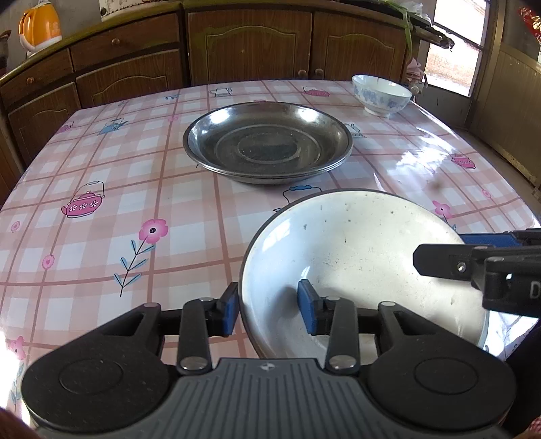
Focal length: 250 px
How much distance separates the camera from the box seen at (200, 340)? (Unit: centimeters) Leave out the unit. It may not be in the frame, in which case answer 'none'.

none

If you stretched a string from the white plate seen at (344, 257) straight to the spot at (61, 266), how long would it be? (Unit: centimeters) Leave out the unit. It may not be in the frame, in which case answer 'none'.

26.9

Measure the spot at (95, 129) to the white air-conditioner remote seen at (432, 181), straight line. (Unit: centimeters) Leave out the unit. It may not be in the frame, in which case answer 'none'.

none

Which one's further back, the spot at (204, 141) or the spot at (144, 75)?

spot at (144, 75)

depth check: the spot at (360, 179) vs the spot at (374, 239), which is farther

spot at (360, 179)

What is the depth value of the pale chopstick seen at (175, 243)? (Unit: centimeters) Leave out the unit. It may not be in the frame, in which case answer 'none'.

none

